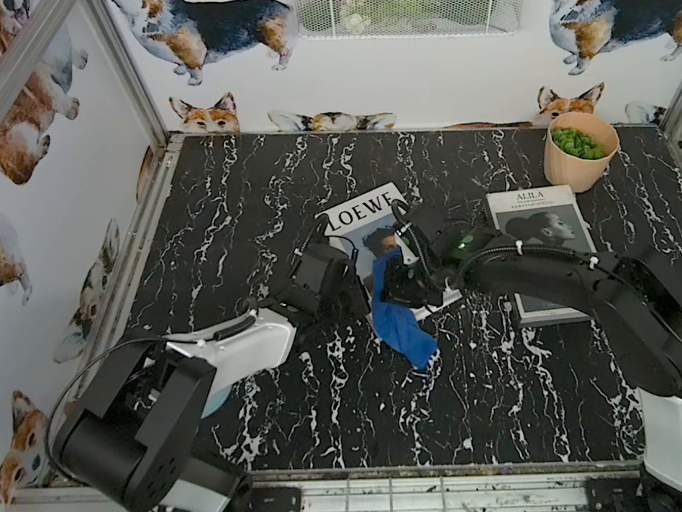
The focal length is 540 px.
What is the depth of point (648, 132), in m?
1.258
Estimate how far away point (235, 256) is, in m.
1.040
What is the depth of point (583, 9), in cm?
106.0
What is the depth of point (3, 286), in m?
0.753
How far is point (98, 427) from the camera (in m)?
0.454
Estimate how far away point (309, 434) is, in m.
0.828
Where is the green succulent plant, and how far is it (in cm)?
(577, 142), 106.2 cm
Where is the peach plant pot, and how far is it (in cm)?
(580, 147), 105.7 cm
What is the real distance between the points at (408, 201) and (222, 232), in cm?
38.2
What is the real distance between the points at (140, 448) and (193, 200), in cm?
74.0
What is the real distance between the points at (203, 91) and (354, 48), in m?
0.352
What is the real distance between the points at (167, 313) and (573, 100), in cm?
95.6
